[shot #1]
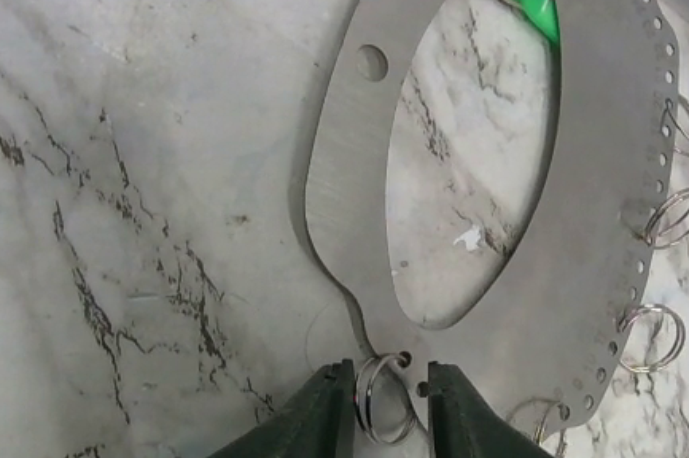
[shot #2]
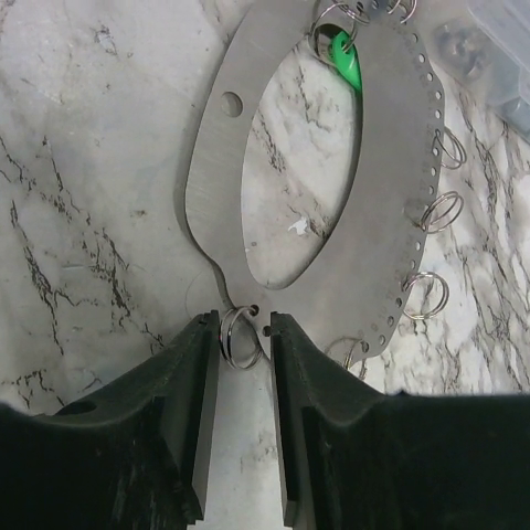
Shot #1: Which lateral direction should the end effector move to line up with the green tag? Right
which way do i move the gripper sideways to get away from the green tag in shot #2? Left
